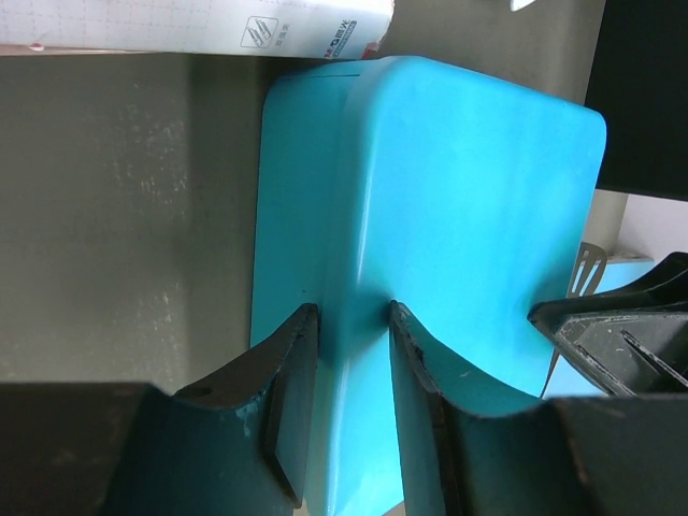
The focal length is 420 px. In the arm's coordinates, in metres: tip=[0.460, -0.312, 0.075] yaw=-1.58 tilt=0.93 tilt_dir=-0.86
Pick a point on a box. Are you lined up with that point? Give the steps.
Box: pixel (330, 29)
Where the gripper would land if it went straight down: (352, 312)
Gap right in the image ≈ 0.004 m
Gap up in the image ≈ 0.093 m
Image right, in the arm's axes = (cos(yaw), sin(yaw)) = (cos(-1.58), sin(-1.58)) = (-0.009, -1.000)
Image up, in the arm's axes = (-sin(yaw), cos(yaw)) = (1.000, -0.009)
Move = gap right × image right + gap up × image up = 0.004 × (-0.009, -1.000) + 0.093 × (1.000, -0.009) = (0.093, -0.005) m
Target = tip + move = (0.460, -0.312) + (0.093, -0.005) = (0.553, -0.317) m
Length of the move = √(0.093² + (-0.005)²) = 0.093 m
Lined up (within 0.02 m)? 0.093 ≥ 0.02, so no
